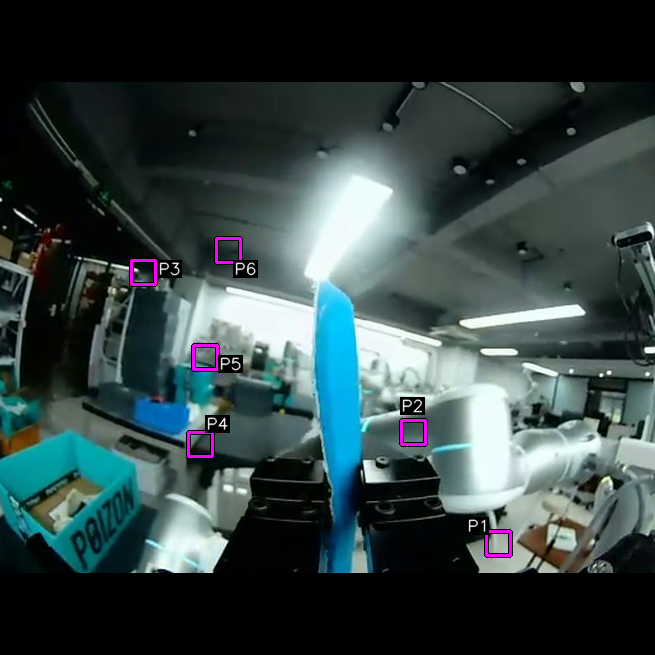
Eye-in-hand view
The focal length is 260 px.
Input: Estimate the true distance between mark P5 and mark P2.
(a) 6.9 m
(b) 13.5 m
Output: a
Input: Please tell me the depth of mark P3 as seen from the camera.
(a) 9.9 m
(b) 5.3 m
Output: b
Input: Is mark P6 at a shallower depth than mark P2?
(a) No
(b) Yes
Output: a
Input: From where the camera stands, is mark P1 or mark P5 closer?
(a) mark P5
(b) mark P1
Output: b
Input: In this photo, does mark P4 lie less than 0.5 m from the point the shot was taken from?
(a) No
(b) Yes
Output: a
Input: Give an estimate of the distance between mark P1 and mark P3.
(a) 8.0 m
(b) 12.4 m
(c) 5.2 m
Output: a
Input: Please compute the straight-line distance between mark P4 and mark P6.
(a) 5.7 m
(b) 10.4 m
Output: a
